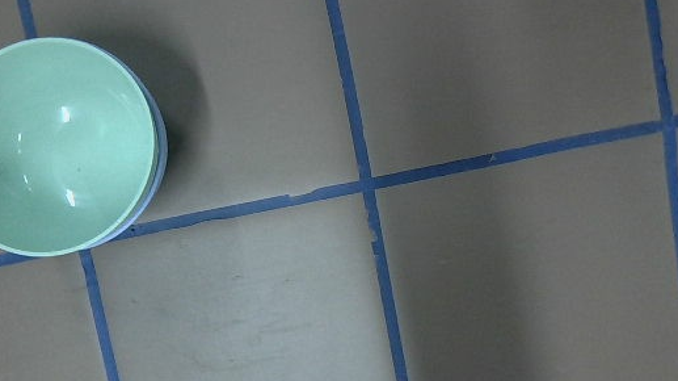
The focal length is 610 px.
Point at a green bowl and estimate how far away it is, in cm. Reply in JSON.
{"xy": [51, 137], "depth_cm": 48.1}
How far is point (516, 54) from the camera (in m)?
0.477
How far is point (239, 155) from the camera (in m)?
0.492
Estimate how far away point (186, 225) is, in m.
0.499
